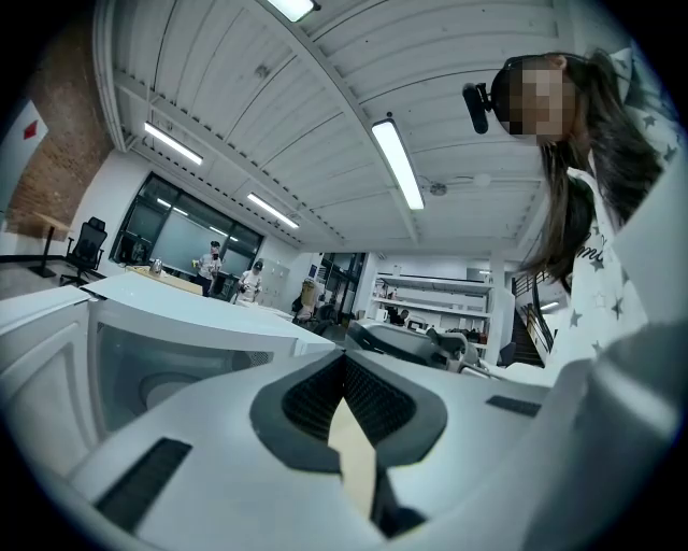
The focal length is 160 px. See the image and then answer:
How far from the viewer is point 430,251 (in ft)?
10.053

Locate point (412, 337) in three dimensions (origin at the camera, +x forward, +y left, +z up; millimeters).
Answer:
(136, -61, -59)

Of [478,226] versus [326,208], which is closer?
[478,226]

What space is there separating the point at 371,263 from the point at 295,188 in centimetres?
267.4

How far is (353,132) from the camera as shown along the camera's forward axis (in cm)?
144.5

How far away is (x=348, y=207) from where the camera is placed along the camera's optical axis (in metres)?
2.813

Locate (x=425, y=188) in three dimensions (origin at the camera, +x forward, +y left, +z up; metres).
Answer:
(1.933, -1.093, 1.145)

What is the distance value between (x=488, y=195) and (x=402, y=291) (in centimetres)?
220.0

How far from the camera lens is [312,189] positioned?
101.85 inches

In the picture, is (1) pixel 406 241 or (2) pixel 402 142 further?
(1) pixel 406 241

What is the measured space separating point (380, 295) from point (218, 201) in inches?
163.88

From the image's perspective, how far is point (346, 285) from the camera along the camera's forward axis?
4.432 m

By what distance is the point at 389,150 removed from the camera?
48.81 inches

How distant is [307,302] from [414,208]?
13.139 feet

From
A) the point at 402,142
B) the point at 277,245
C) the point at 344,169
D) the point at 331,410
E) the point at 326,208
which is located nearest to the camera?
the point at 331,410

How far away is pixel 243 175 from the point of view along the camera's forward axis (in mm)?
2400

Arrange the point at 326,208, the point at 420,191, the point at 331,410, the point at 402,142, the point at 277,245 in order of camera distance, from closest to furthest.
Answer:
the point at 331,410 → the point at 402,142 → the point at 420,191 → the point at 326,208 → the point at 277,245

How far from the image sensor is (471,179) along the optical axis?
1507 millimetres

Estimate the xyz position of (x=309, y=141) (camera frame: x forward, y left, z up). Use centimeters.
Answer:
(164.7, 44.0, 161.5)

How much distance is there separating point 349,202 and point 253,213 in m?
2.730

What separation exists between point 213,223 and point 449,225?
5100mm

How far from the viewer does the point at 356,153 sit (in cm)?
170.2

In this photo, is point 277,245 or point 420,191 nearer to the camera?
point 420,191
